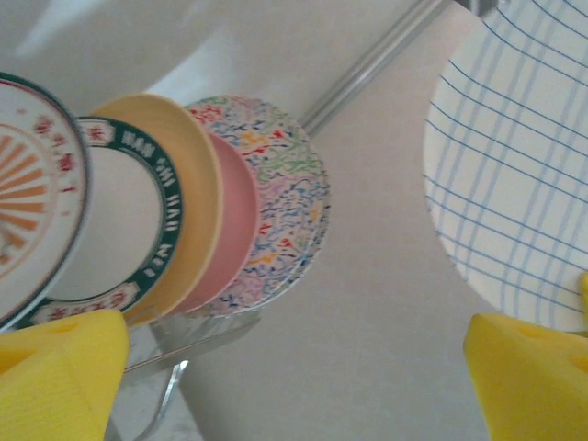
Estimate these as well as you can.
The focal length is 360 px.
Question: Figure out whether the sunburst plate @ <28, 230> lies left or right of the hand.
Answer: left

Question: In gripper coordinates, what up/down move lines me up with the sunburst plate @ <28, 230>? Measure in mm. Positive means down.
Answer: 37

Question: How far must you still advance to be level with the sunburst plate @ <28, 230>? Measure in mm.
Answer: 109

